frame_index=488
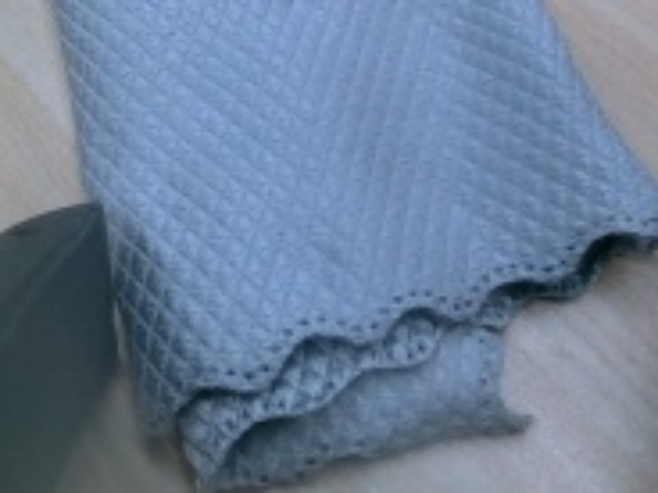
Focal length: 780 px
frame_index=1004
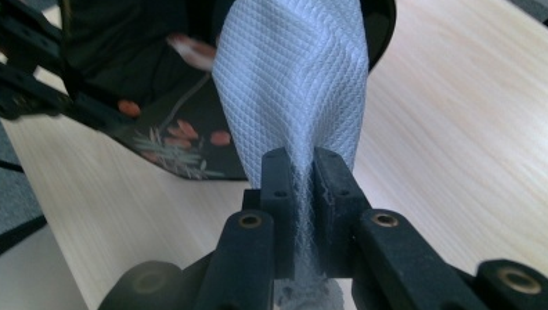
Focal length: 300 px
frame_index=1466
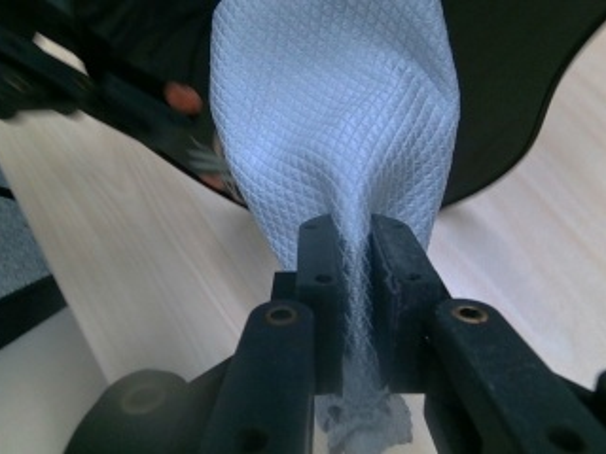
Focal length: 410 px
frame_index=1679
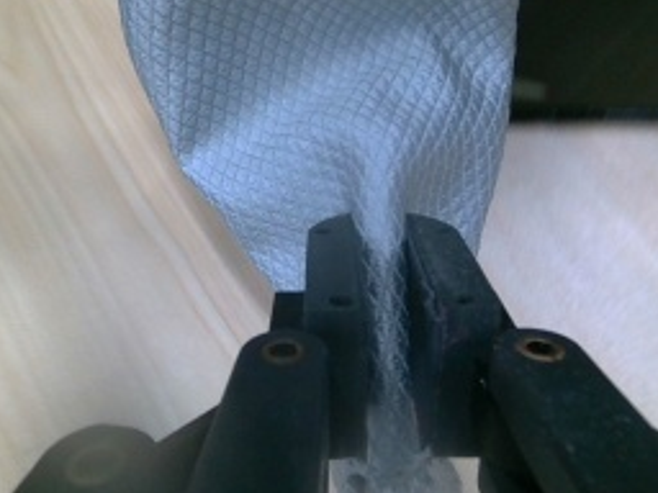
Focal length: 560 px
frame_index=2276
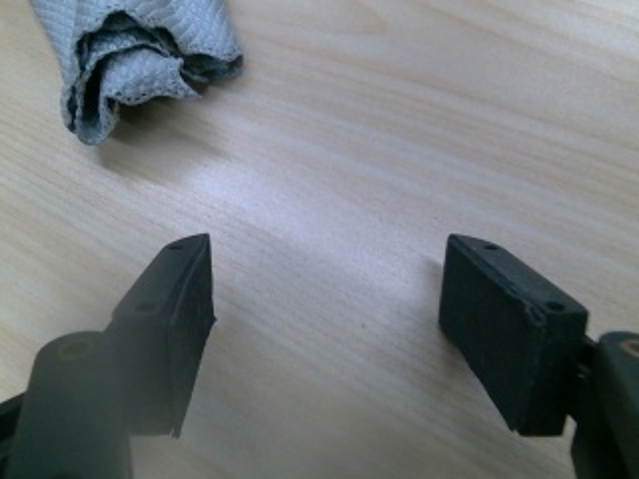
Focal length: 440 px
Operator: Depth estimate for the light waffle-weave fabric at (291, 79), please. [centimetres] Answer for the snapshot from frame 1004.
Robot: 9.5 cm from the camera.
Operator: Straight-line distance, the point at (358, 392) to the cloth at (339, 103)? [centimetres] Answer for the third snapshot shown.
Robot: approx 6.7 cm
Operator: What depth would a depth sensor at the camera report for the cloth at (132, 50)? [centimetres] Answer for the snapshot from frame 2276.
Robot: The cloth at (132, 50) sits about 10.7 cm away.
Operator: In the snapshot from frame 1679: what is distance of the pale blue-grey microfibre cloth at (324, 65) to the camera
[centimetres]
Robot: It's roughly 9.9 cm from the lens.
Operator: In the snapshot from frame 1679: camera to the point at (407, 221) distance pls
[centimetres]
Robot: It's roughly 9.1 cm from the lens.
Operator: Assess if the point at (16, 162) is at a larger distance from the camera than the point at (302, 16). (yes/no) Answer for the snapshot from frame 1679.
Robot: Yes
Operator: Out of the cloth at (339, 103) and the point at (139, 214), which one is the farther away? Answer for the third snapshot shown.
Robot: That would be the point at (139, 214).
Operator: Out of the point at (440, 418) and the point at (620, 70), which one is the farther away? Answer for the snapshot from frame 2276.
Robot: That would be the point at (620, 70).
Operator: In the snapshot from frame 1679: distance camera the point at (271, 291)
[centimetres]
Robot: The point at (271, 291) sits about 15.6 cm away.
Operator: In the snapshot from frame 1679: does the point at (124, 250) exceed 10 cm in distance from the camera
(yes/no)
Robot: Yes
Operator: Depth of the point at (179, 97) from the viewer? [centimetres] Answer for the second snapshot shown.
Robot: It's roughly 19.2 cm from the lens.
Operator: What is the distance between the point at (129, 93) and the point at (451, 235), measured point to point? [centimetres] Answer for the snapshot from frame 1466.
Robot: I get 19.8 cm.
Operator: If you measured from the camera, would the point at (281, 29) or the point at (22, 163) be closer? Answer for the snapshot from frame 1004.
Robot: The point at (281, 29) is closer to the camera.
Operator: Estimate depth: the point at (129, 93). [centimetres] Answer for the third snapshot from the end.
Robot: Around 16.9 cm.
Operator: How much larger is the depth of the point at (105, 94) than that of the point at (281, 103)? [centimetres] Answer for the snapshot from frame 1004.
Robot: 9.3 cm, approximately.
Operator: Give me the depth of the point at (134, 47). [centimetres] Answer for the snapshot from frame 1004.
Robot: Maybe 16.0 cm.
